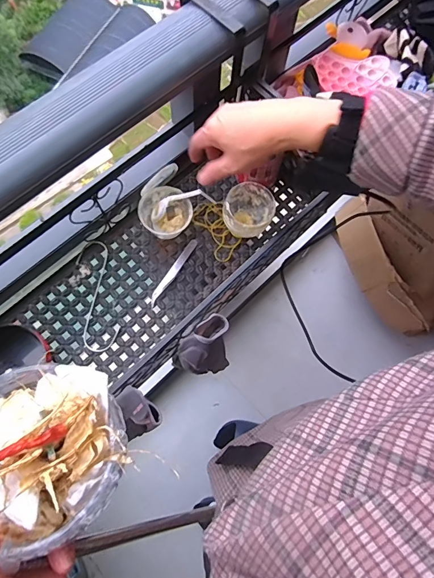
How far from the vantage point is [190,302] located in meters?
0.520

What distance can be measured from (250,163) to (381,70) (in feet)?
1.172

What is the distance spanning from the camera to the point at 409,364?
262 mm

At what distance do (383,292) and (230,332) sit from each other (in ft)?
1.827

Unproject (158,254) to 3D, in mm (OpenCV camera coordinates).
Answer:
(-85, -51, 540)

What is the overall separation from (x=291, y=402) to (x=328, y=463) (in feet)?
4.138

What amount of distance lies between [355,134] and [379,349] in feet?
4.746

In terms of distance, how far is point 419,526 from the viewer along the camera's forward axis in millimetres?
174

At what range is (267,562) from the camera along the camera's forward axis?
0.207 metres

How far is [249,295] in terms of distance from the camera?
53.24 inches

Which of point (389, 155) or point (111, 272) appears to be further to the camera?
point (111, 272)

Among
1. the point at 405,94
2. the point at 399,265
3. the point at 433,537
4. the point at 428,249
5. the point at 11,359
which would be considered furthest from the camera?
the point at 399,265

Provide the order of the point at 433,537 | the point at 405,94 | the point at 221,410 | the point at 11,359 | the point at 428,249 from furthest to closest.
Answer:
the point at 221,410 > the point at 428,249 > the point at 11,359 > the point at 405,94 > the point at 433,537

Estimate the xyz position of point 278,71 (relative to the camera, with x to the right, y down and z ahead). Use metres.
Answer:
(0.097, -0.346, 0.596)

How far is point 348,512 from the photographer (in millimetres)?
191

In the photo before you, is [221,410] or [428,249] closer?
[428,249]

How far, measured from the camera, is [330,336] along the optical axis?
1.656m

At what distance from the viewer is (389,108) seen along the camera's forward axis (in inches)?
12.35

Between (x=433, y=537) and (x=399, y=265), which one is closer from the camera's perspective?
(x=433, y=537)

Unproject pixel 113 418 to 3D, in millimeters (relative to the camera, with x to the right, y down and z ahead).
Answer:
(-86, 107, 310)

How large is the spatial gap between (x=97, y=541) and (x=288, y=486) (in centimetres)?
24.1

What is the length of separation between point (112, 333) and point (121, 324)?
0.052 feet

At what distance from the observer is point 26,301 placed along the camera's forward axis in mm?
509
